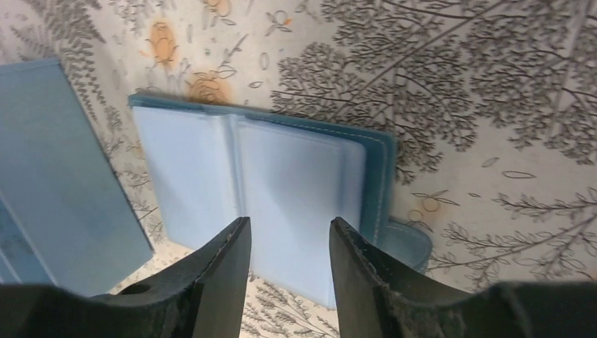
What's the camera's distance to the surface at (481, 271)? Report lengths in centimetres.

Approximately 14.3 centimetres.

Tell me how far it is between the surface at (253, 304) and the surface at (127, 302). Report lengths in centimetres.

approx 20.0 centimetres

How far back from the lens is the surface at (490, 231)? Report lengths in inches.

Close to 5.3 inches.

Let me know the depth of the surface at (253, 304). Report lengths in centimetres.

Estimated at 24.2 centimetres.

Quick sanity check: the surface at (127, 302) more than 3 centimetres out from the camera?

Yep.

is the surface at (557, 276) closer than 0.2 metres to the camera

Yep.

